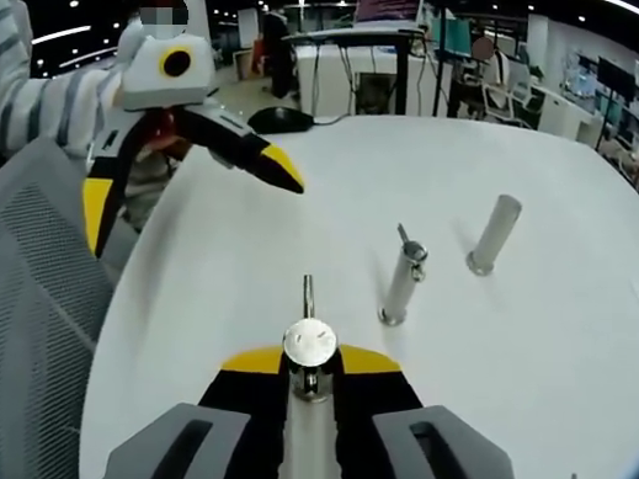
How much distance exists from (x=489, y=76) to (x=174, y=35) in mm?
2281

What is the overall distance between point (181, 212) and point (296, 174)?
13.9 cm

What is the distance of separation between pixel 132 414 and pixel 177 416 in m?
0.12

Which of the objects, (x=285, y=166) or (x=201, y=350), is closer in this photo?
(x=201, y=350)

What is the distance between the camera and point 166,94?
0.517ft

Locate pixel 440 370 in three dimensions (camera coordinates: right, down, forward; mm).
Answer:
(74, 80, 133)

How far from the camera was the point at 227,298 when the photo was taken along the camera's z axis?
0.18m

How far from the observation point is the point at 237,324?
0.16 metres

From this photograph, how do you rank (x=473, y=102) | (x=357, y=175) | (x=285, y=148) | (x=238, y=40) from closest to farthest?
1. (x=357, y=175)
2. (x=285, y=148)
3. (x=473, y=102)
4. (x=238, y=40)

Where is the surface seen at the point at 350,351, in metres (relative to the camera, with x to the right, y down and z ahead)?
(0.014, 0.048, 0.104)

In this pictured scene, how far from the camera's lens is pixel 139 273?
19.1cm

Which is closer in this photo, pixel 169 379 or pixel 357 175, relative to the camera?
pixel 169 379

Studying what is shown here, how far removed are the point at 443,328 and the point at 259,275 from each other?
138mm

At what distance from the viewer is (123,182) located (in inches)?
5.24

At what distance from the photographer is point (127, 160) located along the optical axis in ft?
0.46

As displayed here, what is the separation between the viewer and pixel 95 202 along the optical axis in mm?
102

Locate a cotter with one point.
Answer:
[309,292]

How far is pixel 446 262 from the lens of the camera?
0.19 m
